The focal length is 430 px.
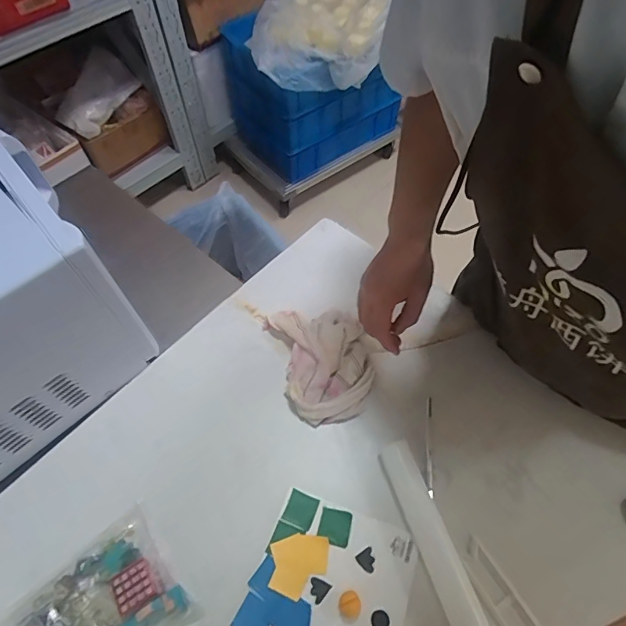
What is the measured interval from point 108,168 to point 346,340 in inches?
58.16

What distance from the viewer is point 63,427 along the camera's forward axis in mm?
571

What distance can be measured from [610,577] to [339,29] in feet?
5.599

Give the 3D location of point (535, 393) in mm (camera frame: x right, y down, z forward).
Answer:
(309, 112, 598)

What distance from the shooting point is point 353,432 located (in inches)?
22.02

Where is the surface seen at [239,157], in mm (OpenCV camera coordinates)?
(-343, -728, 2005)

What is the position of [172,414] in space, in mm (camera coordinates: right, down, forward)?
(-191, 138, 586)

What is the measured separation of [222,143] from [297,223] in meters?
0.506

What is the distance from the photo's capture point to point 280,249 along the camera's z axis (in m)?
1.126

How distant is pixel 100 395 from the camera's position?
1.927 ft

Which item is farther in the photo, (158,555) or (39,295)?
(158,555)

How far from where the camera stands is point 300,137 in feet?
5.482

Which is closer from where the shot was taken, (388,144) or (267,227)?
(267,227)

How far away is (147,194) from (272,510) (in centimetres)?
162.8

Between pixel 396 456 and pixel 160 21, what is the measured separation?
1.542 meters

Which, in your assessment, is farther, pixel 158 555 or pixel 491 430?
pixel 491 430

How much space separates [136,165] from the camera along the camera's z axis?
1.751 metres

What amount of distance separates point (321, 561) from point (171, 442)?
0.772ft

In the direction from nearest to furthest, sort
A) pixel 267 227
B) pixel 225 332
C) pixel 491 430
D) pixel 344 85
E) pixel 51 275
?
pixel 51 275 → pixel 491 430 → pixel 225 332 → pixel 267 227 → pixel 344 85

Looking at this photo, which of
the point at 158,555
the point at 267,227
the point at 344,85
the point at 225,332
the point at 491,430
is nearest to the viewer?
the point at 158,555

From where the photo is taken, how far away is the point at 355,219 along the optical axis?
1986 millimetres

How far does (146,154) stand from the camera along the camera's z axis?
5.806 feet

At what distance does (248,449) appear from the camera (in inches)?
21.73
